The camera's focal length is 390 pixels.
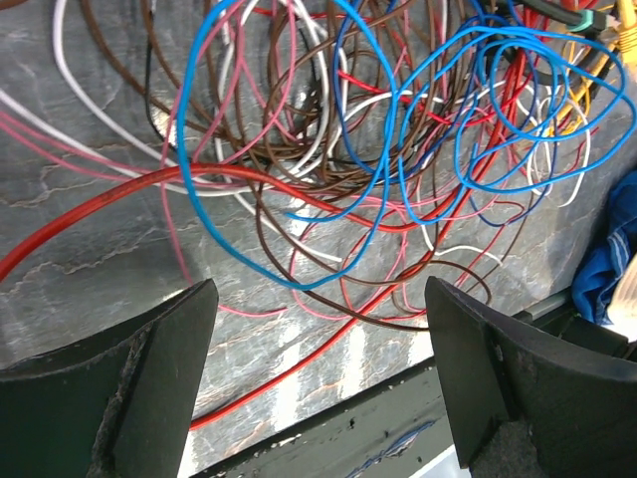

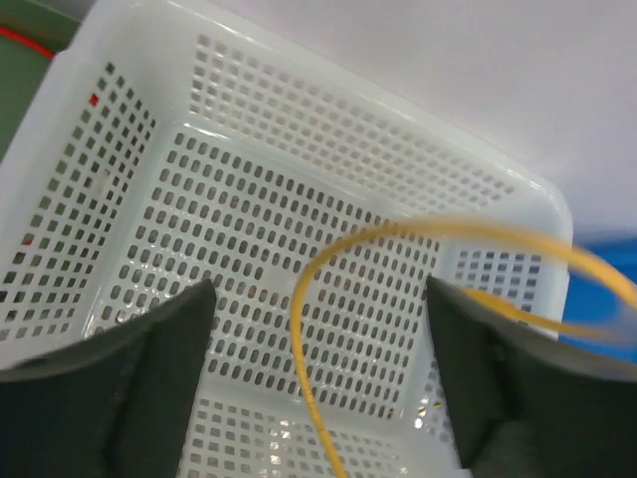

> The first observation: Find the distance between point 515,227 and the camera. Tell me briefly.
Along the camera's viewing axis, point 515,227 is 315 mm out.
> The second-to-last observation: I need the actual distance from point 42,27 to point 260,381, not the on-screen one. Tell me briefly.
The distance of point 42,27 from point 260,381 is about 165 mm.
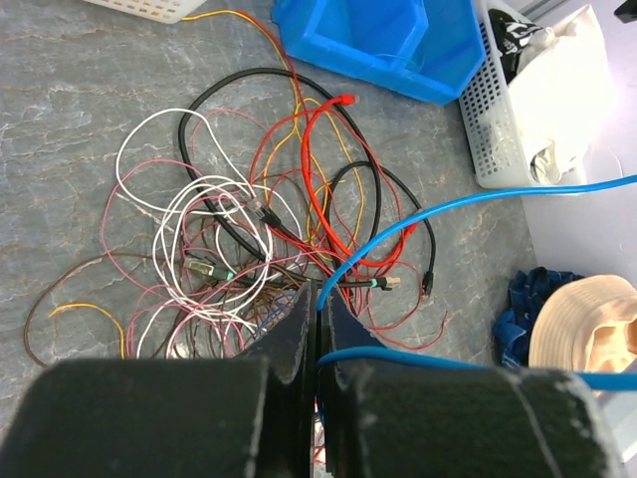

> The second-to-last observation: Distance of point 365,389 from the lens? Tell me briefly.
The distance from the camera to point 365,389 is 344 mm.
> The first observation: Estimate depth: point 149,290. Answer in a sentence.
The estimated depth of point 149,290 from the camera is 145 mm.
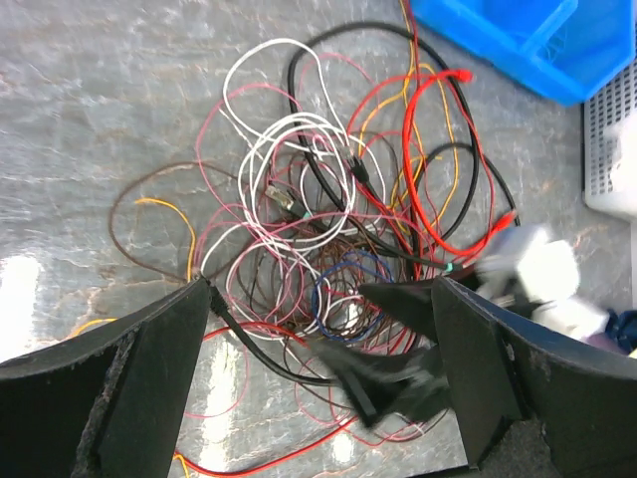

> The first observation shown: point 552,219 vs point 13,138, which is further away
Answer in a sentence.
Comparing how far point 552,219 and point 13,138 are from the camera, the farther is point 552,219.
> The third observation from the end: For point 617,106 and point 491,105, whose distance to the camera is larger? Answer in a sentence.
Of point 617,106 and point 491,105, the one sitting further away is point 491,105.
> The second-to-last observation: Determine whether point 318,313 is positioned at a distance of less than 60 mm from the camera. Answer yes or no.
No.
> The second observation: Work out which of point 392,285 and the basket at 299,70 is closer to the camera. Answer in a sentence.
Point 392,285 and the basket at 299,70 differ in depth, and the closer of them is the basket at 299,70.
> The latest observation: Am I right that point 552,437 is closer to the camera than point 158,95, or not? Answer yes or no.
Yes.
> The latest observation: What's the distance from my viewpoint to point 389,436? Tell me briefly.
Point 389,436 lies at roughly 394 mm from the camera.
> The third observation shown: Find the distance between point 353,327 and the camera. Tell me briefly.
Looking through the camera, point 353,327 is about 95 mm away.
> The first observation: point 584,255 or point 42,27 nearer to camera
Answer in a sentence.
When point 584,255 and point 42,27 are compared by distance to the camera, the closer is point 42,27.
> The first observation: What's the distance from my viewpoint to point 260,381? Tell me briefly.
The image puts point 260,381 at a depth of 197 mm.
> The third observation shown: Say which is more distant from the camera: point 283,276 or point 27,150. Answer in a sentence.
Between point 27,150 and point 283,276, the one that lies farther from the camera is point 283,276.
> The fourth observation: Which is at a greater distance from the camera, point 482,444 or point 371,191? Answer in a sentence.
Between point 482,444 and point 371,191, the one lying at greater depth is point 371,191.
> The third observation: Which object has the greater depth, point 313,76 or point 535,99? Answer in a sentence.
Looking at point 313,76 and point 535,99, the one further back is point 535,99.
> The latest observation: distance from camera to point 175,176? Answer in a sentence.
Seen from the camera, point 175,176 lies at a depth of 311 mm.
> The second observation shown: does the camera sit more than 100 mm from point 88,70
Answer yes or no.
Yes.
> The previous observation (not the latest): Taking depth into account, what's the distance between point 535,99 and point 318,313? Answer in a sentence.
A string stretched from point 535,99 to point 318,313 would measure 683 mm.
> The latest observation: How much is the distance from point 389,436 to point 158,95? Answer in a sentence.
The direct distance between point 389,436 and point 158,95 works out to 382 mm.
